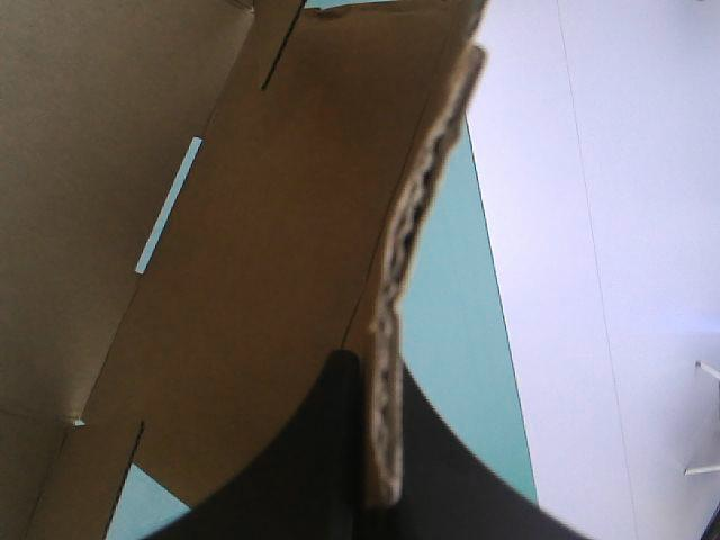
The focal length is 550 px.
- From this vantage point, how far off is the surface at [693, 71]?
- The camera is 0.716 meters from the surface at [693, 71].
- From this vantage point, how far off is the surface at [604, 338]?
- The camera is 0.615 meters from the surface at [604, 338].
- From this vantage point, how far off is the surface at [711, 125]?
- The camera is 0.766 meters from the surface at [711, 125].
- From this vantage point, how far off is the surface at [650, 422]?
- The camera is 0.703 meters from the surface at [650, 422].
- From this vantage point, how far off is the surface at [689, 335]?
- The camera is 0.761 meters from the surface at [689, 335].
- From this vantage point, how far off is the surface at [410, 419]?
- The camera is 0.089 meters from the surface at [410, 419].
